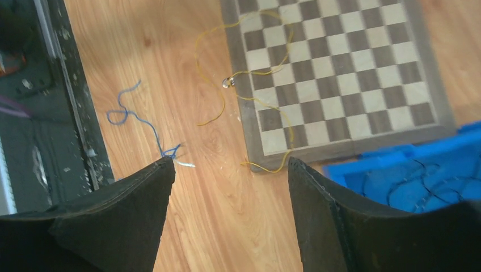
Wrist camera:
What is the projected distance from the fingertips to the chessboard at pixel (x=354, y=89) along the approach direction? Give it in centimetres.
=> roughly 18.8 cm
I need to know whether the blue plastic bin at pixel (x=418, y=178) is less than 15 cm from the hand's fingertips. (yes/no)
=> no
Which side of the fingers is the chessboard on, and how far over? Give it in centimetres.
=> 17.1 cm to the right
